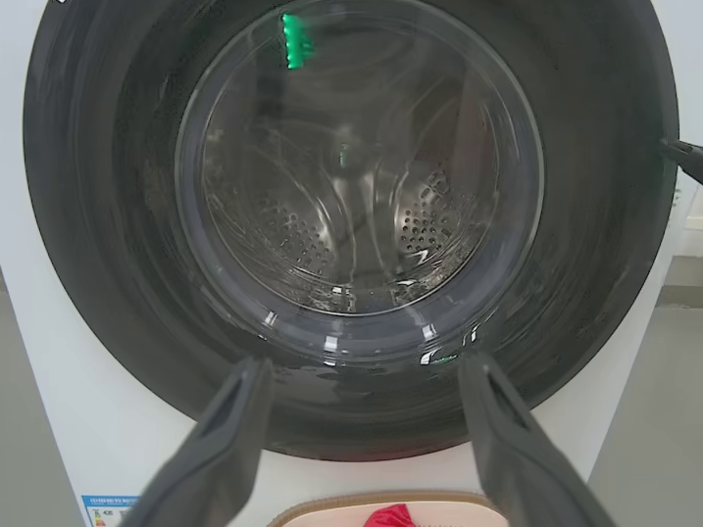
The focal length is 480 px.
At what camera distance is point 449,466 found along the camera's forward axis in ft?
1.698

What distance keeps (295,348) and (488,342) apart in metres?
0.190

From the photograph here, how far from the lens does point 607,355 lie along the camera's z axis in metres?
0.451

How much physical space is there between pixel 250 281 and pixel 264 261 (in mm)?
24

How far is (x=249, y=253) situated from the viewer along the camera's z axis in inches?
17.83

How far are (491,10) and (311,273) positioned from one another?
0.262 metres

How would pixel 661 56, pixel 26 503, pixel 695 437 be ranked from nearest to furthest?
pixel 661 56 < pixel 26 503 < pixel 695 437

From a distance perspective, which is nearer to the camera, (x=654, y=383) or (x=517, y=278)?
(x=517, y=278)

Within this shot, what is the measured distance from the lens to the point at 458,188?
0.440 metres

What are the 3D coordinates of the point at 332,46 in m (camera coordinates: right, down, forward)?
(-0.013, -0.166, 0.385)

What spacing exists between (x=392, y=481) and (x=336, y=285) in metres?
0.240

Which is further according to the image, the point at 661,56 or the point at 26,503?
the point at 26,503

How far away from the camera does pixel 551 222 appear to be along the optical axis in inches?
16.69

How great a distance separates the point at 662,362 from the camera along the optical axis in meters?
1.107

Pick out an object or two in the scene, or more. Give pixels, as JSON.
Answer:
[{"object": "washing machine door", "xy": [98, 187]}]

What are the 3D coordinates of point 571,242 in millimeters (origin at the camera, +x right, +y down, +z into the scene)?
(200, -19, 422)

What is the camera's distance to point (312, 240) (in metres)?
0.450

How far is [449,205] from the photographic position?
0.446 metres
